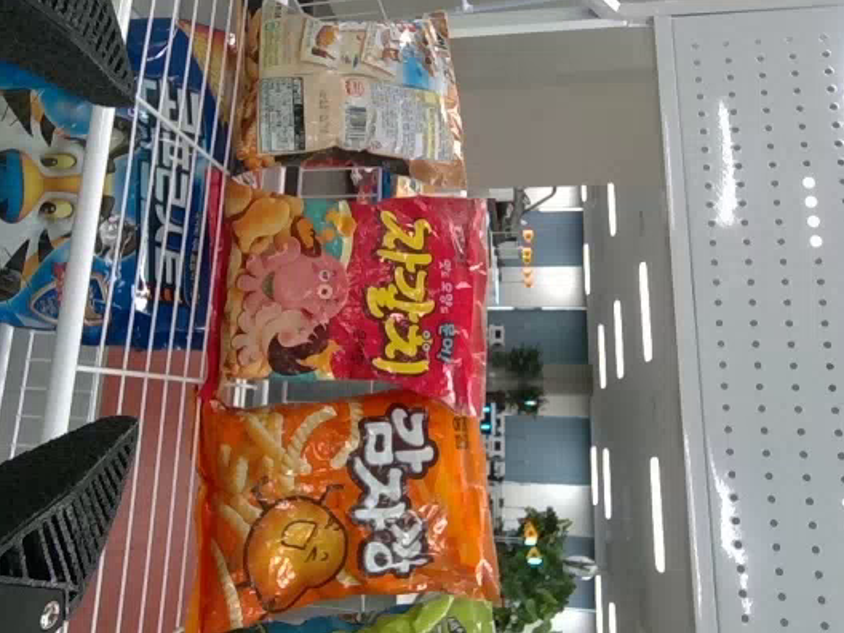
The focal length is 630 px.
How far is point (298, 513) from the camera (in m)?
0.43
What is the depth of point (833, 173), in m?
0.49
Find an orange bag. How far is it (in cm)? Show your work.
Position in the image: (342, 497)
Opposite edges: (200, 521), (488, 506)
Size in pixels = √((488 − 200)² + (521 − 506)²) = 288 px
True size ≈ 21.0 cm
Distance from the camera = focal length × true size ÷ size in pixels = 630 × 21.0 ÷ 288 = 45.9 cm
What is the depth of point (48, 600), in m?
0.12
